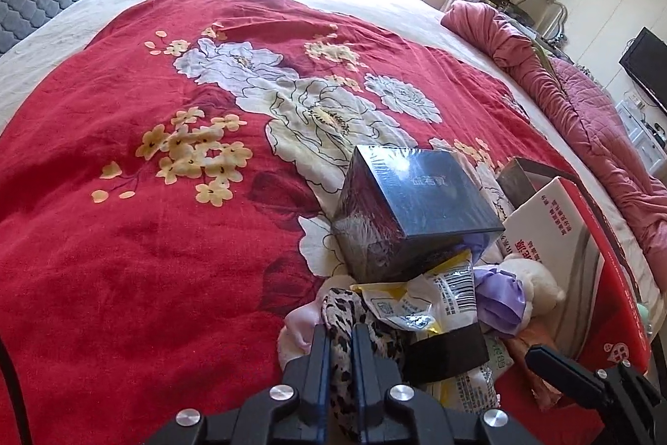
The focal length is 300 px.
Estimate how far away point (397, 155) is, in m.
0.17
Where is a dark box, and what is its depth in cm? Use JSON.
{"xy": [408, 205], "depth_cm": 14.7}
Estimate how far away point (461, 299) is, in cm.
13.1
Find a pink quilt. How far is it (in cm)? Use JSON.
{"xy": [574, 104], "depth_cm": 69.2}
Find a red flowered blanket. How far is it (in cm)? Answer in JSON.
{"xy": [144, 224], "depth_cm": 14.6}
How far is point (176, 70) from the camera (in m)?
0.23
